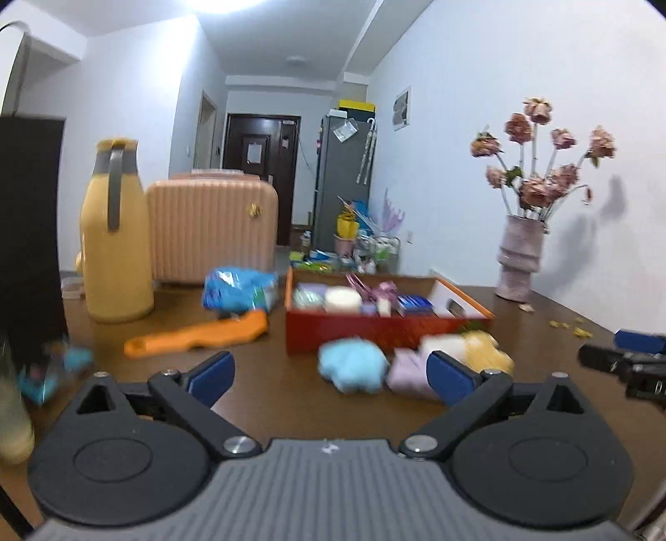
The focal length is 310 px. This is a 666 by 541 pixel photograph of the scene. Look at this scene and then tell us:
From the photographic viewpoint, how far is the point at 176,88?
2153 mm

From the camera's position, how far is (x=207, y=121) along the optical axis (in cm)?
350.3

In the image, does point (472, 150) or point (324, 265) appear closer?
point (472, 150)

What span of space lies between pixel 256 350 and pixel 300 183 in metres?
4.551

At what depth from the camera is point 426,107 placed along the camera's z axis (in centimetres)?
178.7

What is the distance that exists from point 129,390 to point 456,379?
11.7 centimetres

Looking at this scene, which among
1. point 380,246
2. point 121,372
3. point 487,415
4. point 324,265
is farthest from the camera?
point 324,265

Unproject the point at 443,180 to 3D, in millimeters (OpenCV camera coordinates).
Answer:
(637, -561, 1645)

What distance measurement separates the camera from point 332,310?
1.622 feet

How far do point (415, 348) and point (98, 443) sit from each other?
1.441ft

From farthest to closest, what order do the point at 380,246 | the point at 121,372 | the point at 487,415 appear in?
the point at 380,246 > the point at 121,372 > the point at 487,415

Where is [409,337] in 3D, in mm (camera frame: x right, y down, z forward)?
(112, 85, 435)

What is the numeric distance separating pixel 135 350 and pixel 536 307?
0.920m

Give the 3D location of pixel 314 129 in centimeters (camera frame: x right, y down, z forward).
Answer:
(-27.1, -230.8, 444.7)

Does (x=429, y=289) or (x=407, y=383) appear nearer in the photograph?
(x=407, y=383)

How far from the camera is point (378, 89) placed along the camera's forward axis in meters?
2.887

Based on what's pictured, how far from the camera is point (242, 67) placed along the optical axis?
347.3cm

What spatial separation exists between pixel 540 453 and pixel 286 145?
4.951m

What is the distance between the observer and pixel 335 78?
384.0 centimetres

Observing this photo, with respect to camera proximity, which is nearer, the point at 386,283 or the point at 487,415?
the point at 487,415

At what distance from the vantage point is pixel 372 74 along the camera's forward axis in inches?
122.27

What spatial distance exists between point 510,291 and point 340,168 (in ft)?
8.485

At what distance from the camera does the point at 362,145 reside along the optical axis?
3006 millimetres
